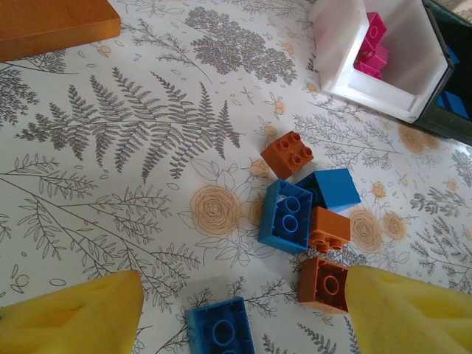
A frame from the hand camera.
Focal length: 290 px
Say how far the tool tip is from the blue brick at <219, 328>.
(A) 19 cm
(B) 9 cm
(B)
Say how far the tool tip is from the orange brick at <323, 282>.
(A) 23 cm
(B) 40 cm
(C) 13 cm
(C)
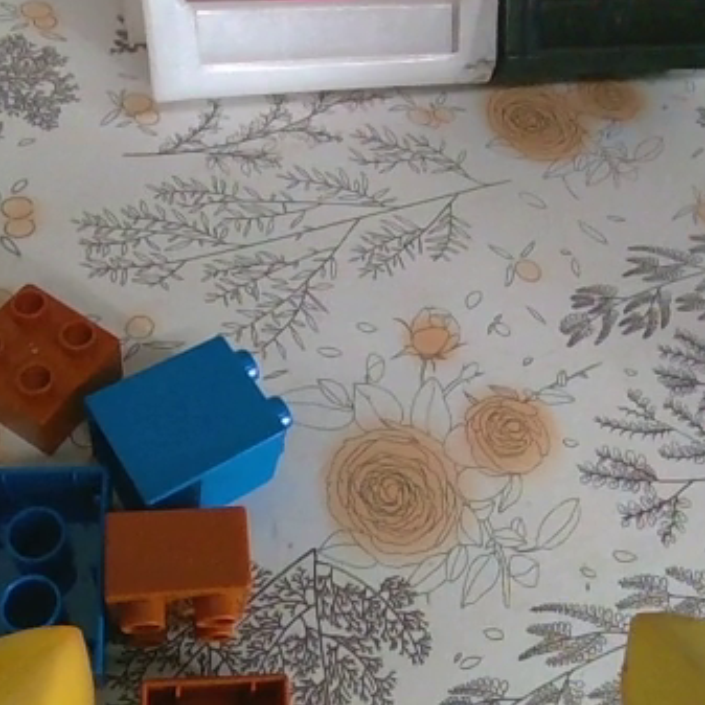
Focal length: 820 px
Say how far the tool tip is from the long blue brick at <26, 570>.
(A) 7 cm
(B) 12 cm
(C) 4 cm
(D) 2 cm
(B)
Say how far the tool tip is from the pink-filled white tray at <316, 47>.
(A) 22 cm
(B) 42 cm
(A)
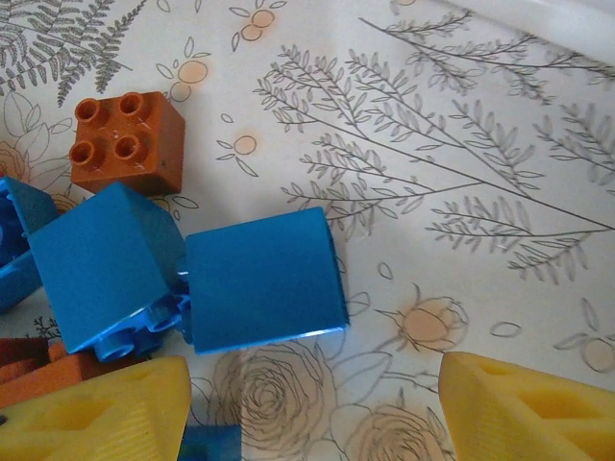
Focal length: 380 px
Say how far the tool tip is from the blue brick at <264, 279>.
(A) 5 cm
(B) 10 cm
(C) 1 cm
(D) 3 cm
(D)
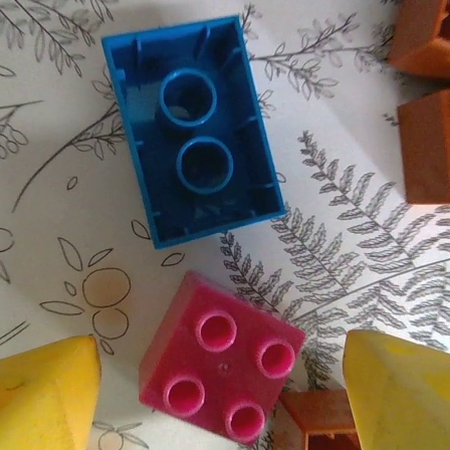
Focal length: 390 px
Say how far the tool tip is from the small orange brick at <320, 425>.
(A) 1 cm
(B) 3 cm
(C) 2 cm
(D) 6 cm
(B)
